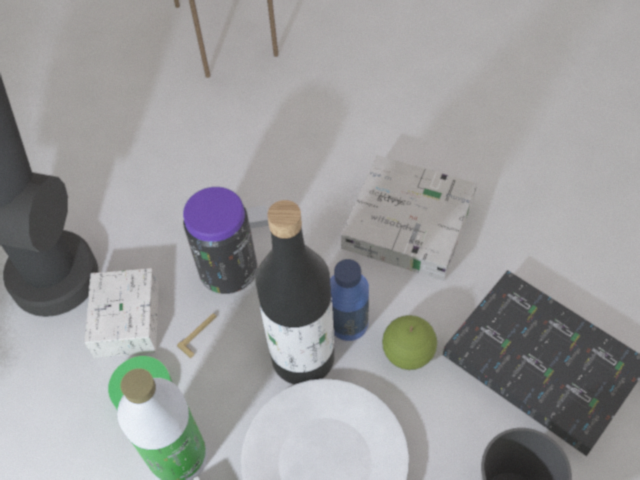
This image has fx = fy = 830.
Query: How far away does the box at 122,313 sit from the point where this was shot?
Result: I'd say 0.986 meters.
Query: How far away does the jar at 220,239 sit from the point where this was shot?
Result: I'd say 0.938 meters.
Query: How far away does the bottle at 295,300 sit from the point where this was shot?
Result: I'd say 0.809 meters.
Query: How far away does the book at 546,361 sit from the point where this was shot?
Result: I'd say 0.951 meters.
